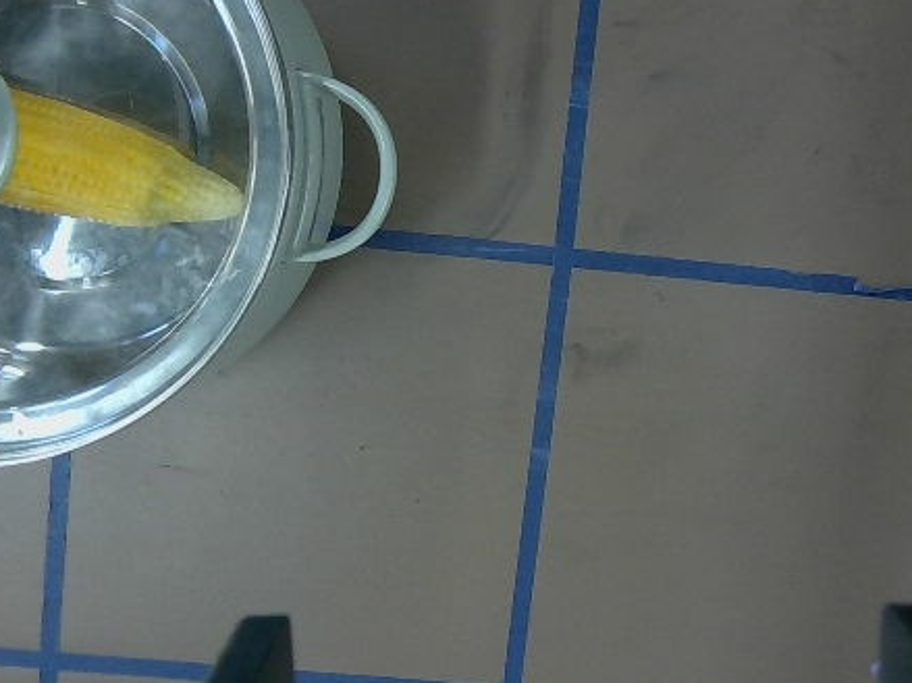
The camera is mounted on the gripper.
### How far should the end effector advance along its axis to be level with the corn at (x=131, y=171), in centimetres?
24.0 centimetres or so.

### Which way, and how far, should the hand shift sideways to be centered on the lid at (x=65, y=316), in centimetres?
About 20.2 centimetres to the left, I think.

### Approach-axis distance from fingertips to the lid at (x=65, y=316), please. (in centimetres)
The lid at (x=65, y=316) is 25.4 centimetres ahead.

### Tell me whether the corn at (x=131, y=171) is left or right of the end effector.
My answer: left.

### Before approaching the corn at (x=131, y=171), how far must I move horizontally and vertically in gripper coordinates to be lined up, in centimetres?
Shift 16.6 centimetres to the left and 7.9 centimetres up.

